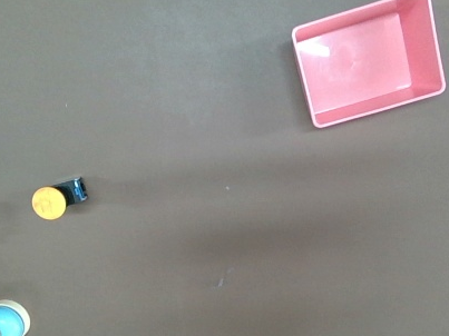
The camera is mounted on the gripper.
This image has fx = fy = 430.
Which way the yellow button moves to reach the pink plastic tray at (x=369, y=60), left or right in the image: right.
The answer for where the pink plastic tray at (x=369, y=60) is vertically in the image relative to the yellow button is up.
